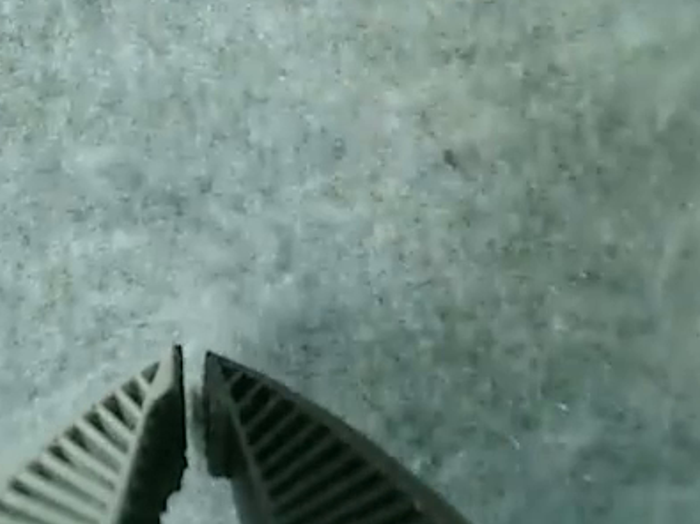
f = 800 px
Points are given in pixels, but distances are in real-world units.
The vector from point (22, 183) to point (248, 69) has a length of 53 mm.
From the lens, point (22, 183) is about 161 mm away.
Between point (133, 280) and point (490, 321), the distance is 69 mm.
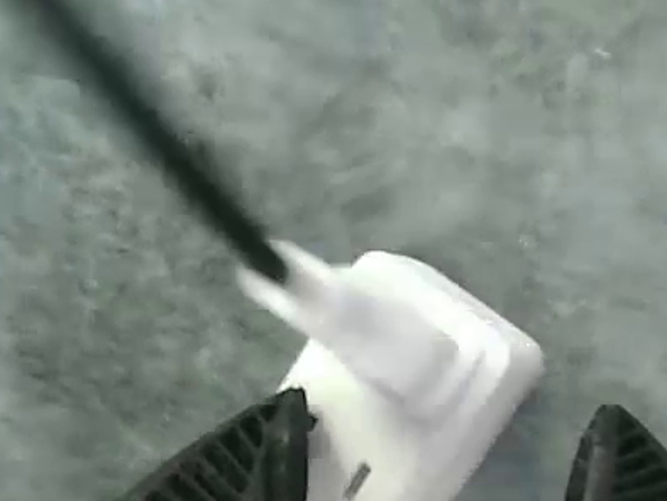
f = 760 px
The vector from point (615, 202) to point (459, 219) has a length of 26 mm.
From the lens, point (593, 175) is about 128 mm away.
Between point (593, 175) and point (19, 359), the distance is 110 mm.
